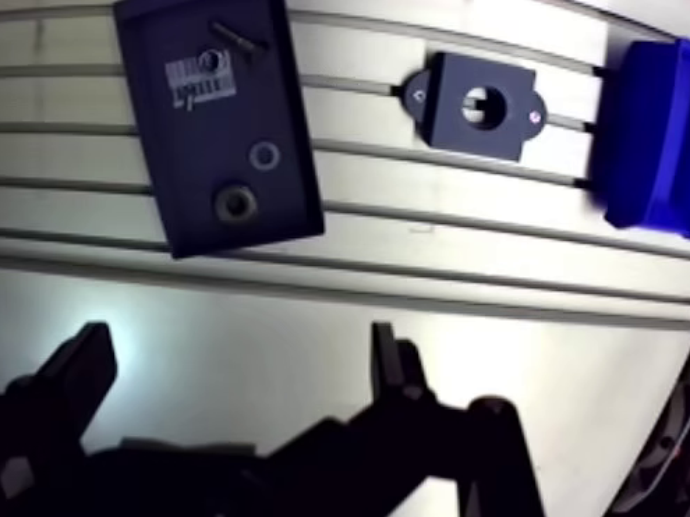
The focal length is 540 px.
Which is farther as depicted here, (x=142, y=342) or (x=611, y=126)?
(x=142, y=342)

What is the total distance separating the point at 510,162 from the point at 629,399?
31.1cm

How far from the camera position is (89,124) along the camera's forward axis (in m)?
0.400

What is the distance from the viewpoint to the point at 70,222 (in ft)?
1.404

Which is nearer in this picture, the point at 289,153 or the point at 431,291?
the point at 289,153

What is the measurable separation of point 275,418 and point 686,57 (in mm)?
515

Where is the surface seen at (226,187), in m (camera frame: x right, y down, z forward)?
(-0.092, -0.056, 0.410)

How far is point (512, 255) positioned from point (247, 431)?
1.006ft

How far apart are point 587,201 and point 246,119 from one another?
11.90 inches

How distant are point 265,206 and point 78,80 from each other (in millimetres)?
191

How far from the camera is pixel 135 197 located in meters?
0.423

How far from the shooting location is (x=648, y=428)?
541 millimetres

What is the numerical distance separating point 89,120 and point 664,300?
578 mm

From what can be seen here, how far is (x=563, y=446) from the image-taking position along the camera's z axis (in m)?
0.543

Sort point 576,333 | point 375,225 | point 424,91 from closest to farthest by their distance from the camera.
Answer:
point 424,91, point 375,225, point 576,333

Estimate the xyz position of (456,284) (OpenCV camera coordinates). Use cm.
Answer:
(9.9, 2.3, 47.0)

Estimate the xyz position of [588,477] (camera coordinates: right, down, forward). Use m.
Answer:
(0.302, 0.267, 0.568)

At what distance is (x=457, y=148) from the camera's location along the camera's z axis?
395 mm

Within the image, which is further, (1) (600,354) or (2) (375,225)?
(1) (600,354)

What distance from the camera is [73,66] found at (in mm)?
381

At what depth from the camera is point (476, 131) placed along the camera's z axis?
39.0cm

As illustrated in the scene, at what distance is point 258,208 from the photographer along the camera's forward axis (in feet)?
1.395

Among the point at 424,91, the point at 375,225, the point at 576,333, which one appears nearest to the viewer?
the point at 424,91
